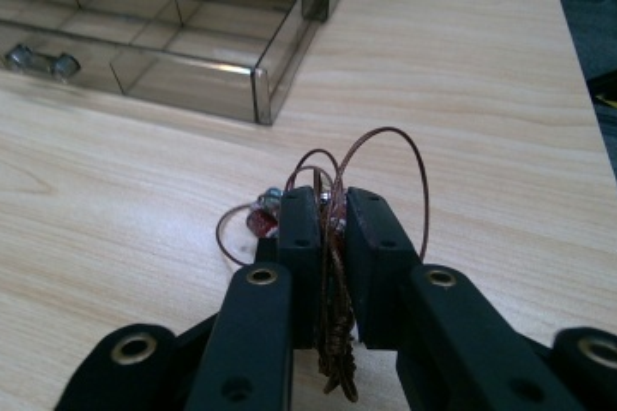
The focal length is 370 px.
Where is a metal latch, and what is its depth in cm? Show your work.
Pixel: (41, 60)
Opposite edges: (6, 53), (78, 71)
Size in the image = √((78 - 6)² + (71 - 53)²) = 74 px
Real size ≈ 3.5 cm
Distance = focal length · real size / size in the image = 370 · 3.5 / 74 = 17.5 cm
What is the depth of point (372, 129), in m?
0.18
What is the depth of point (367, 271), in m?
0.08
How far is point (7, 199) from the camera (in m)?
0.15
